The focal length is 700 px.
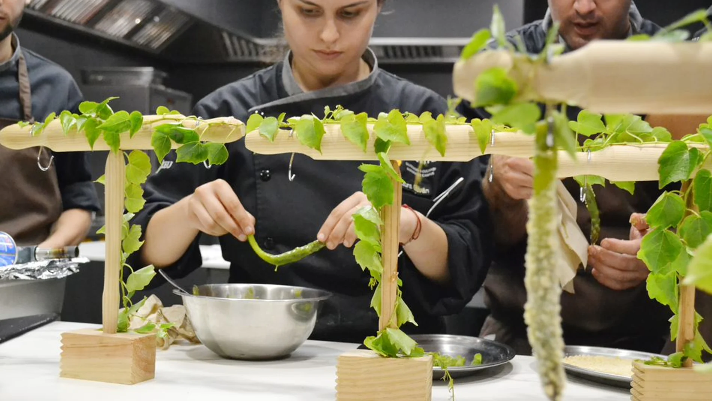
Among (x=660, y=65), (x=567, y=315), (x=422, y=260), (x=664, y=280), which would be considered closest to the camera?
(x=660, y=65)

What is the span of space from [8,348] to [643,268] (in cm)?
149

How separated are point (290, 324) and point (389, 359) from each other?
1.02 feet

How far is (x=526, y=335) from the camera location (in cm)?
194

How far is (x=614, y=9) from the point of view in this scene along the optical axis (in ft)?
6.43

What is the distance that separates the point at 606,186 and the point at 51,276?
4.54 feet

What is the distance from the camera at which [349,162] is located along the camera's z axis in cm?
181

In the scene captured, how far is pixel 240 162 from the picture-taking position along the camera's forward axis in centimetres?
182

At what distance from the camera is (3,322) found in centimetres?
163

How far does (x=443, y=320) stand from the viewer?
6.28ft

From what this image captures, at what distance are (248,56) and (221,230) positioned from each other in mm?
3857

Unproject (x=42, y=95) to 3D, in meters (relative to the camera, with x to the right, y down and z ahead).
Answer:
(-1.03, -0.34, 2.29)

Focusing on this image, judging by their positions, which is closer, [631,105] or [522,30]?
[631,105]

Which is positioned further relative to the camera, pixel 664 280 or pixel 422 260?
pixel 422 260

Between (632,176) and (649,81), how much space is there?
0.60m

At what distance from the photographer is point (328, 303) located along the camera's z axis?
1728mm

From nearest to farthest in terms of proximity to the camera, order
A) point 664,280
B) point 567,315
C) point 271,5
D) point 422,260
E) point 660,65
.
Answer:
1. point 660,65
2. point 664,280
3. point 422,260
4. point 567,315
5. point 271,5

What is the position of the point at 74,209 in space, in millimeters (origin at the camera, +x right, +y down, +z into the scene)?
(-926, 30, 2299)

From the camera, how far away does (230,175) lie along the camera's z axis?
185 cm

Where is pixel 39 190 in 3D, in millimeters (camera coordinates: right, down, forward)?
(-1022, -33, 2252)

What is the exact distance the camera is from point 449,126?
3.53 feet

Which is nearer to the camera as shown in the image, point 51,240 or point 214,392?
point 214,392

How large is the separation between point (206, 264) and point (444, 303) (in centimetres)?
147
